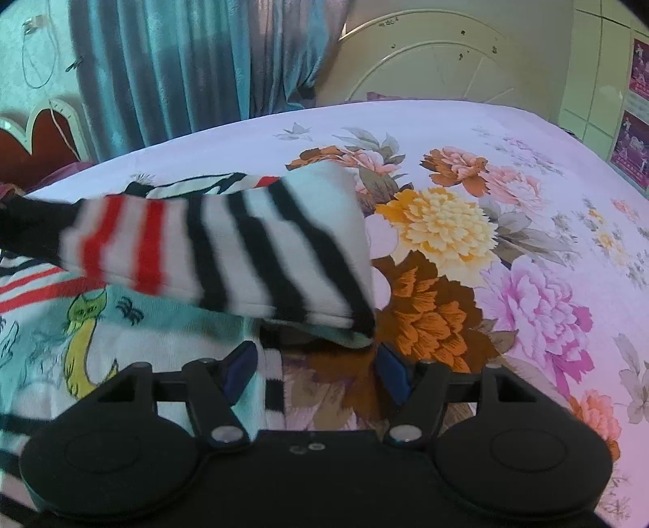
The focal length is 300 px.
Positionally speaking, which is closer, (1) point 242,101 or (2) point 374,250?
(2) point 374,250

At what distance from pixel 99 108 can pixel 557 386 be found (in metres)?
1.83

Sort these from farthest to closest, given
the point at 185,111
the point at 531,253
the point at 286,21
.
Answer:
the point at 185,111, the point at 286,21, the point at 531,253

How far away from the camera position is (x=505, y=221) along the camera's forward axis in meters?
0.26

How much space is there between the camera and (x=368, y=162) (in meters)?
0.34

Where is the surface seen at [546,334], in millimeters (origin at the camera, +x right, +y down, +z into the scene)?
(163, 41, 169)

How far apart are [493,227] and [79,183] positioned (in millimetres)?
612

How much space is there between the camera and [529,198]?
0.28 meters

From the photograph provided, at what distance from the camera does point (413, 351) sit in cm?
17.4

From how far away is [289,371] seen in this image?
166 millimetres

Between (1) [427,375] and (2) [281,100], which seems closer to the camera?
(1) [427,375]

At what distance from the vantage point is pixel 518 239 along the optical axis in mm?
237

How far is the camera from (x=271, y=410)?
5.55 inches

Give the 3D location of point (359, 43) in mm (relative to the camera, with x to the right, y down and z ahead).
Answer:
(195, -1199, 1195)

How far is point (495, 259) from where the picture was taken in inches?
8.77

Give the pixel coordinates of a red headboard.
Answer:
[41, 137]

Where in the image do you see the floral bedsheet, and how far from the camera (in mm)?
(527,243), 233 mm

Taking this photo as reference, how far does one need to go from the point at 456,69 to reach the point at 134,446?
202.1 cm

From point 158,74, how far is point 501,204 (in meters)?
1.54
